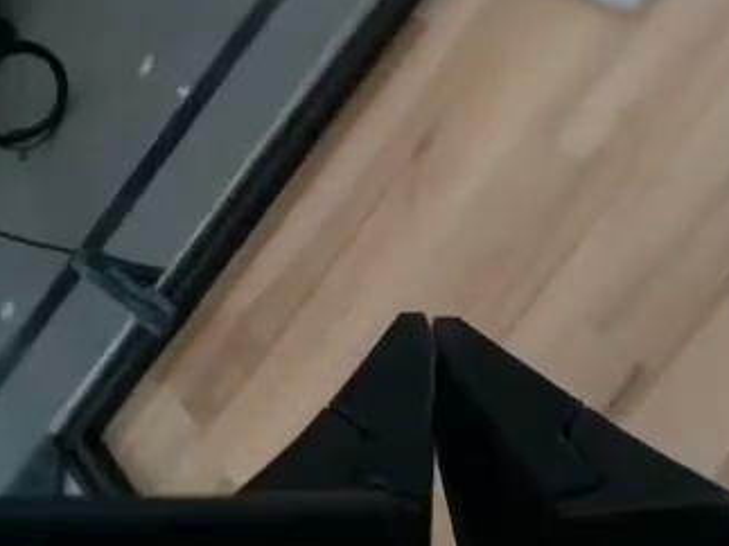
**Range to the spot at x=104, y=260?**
Approximately 51.4 centimeters

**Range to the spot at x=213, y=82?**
Approximately 183.3 centimeters

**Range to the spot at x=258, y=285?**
Approximately 47.2 centimeters

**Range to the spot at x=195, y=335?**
Approximately 48.6 centimeters

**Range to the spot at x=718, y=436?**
Approximately 33.4 centimeters

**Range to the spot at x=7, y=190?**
Approximately 211.6 centimeters

